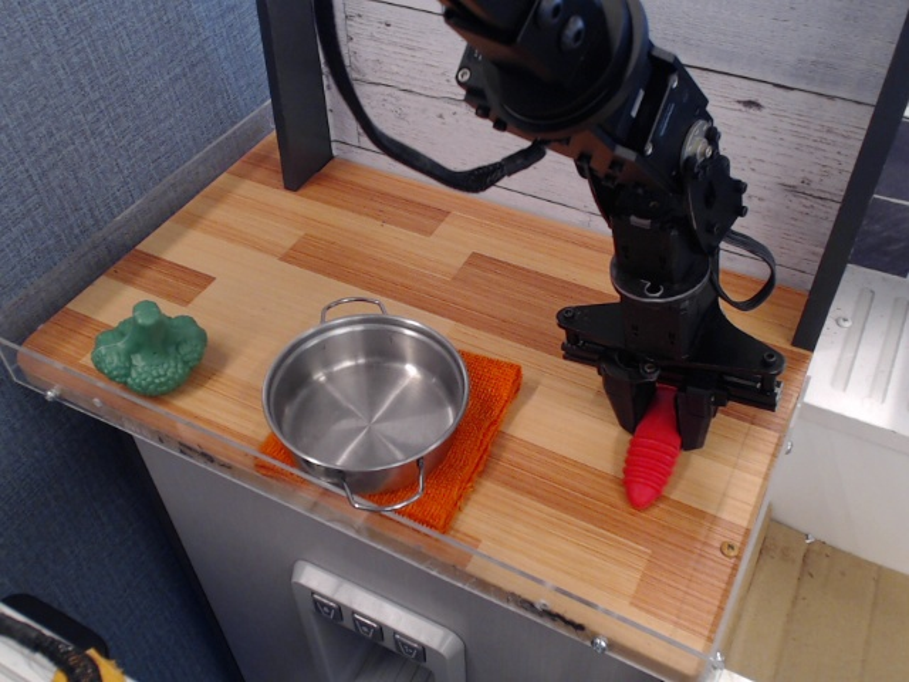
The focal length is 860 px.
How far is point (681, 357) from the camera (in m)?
0.377
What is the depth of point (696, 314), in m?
0.374
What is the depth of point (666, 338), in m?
0.372
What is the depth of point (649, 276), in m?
0.349
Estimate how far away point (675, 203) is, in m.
0.330
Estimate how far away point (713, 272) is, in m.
0.384
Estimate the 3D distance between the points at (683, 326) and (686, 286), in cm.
2.3
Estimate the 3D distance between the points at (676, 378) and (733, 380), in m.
0.025
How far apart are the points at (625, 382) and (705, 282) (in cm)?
7.3
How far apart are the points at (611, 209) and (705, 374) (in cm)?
9.2
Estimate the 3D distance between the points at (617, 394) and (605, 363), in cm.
1.8
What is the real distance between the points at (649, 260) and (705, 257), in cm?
2.9
